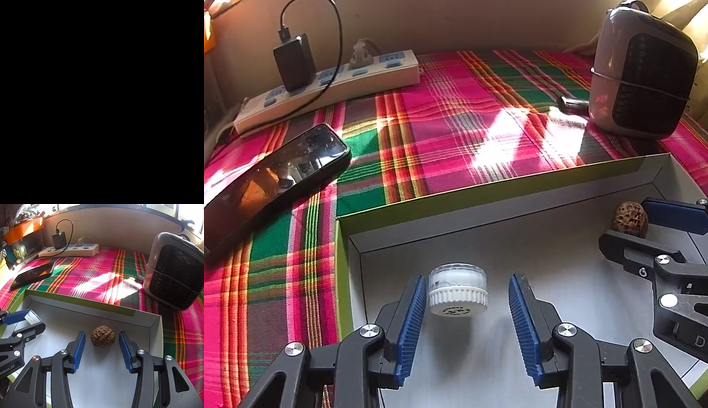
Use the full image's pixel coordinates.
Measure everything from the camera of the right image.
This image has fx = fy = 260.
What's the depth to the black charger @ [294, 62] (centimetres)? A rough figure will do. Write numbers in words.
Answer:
twenty-three centimetres
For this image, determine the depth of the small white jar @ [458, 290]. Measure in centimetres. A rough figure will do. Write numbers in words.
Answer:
ten centimetres
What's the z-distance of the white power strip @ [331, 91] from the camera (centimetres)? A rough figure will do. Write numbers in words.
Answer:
twenty-six centimetres
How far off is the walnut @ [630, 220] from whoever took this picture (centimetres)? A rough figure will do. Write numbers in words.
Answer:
thirteen centimetres
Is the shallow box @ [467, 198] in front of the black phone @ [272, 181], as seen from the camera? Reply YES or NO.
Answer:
YES
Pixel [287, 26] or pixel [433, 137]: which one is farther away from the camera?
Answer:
pixel [287, 26]
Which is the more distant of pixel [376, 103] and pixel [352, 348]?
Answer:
pixel [376, 103]
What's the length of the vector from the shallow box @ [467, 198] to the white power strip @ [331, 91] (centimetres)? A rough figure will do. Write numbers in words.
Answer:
twenty-three centimetres
